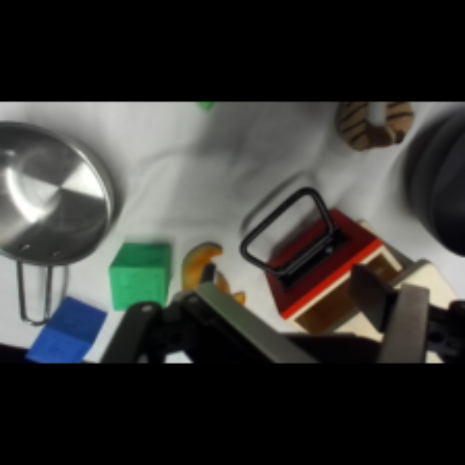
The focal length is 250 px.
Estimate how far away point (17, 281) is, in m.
0.29
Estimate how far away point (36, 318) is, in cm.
33.3
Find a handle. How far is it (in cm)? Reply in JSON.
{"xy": [295, 262], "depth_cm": 27.6}
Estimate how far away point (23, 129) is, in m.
0.21
